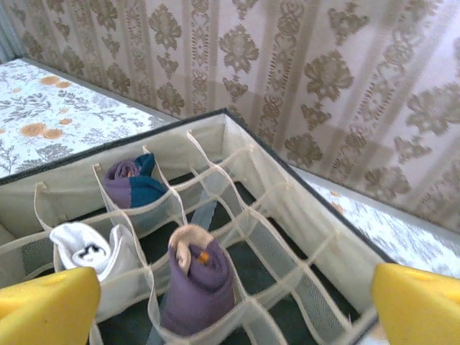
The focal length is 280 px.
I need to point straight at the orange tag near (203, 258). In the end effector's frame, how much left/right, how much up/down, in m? 0.028 m to the left / 0.119 m down
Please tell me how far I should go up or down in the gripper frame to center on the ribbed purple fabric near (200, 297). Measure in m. 0.125 m down
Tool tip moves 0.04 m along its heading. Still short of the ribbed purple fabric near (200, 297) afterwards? yes
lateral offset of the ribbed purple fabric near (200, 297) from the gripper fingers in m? 0.027 m to the left
